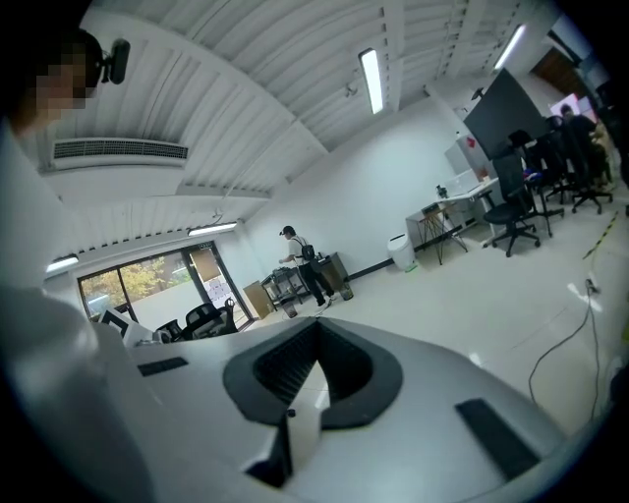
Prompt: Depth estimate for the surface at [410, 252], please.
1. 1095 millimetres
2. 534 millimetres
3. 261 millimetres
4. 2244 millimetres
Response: 4

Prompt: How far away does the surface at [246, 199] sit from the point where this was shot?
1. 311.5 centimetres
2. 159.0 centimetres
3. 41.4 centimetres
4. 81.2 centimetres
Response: 1

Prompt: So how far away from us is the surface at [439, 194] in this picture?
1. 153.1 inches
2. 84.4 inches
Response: 2

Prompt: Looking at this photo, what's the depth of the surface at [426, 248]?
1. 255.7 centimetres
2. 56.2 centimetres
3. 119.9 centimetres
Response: 1

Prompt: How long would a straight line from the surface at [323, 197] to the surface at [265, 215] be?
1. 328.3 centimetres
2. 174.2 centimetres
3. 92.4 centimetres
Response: 2

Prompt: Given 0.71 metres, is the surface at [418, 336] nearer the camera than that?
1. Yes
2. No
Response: 2

